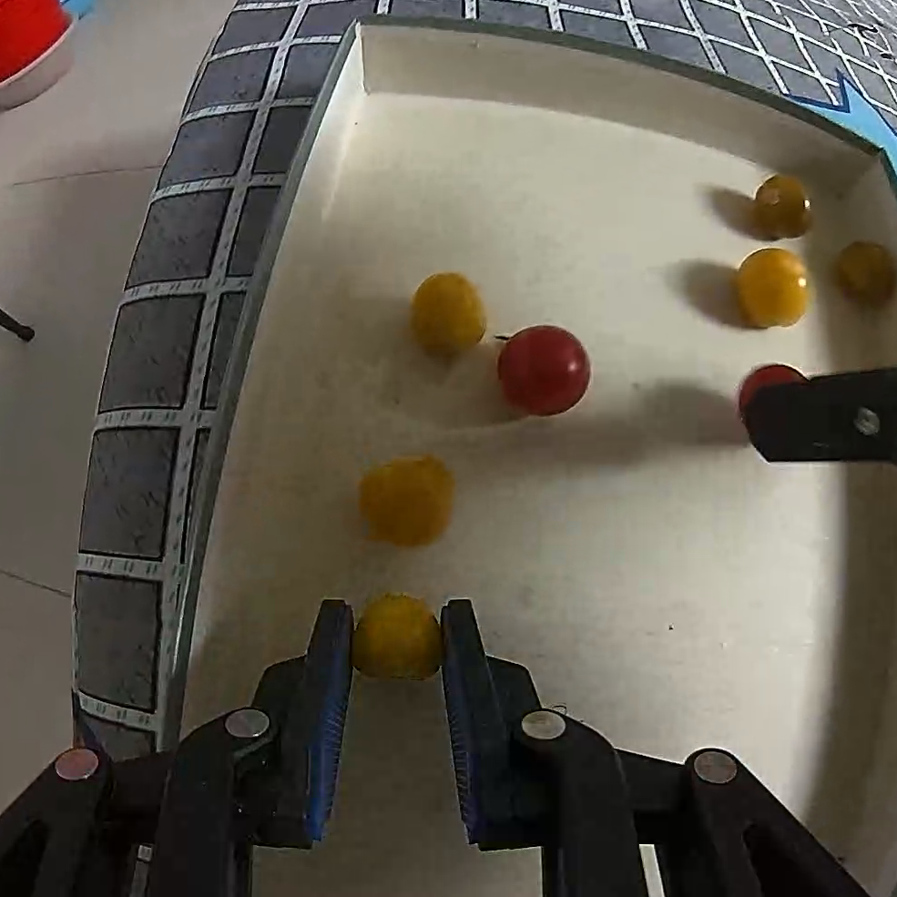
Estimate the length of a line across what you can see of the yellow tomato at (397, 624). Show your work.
Physical size ≈ 1.9 cm
Edge pixels: (395, 679), (399, 592)
Size in pixels = sqrt((399 - 395)^2 + (679 - 592)^2) = 87 px
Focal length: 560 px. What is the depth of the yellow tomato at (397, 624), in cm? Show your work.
Distance = focal length * physical size / size in pixels = 560 * 1.9 / 87 = 12.2 cm
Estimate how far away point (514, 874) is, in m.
0.12
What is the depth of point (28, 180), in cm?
87.6
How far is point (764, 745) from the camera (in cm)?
12.0
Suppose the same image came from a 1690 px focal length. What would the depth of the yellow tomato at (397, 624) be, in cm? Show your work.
Distance = focal length * physical size / size in pixels = 1690 * 1.9 / 87 = 36.9 cm
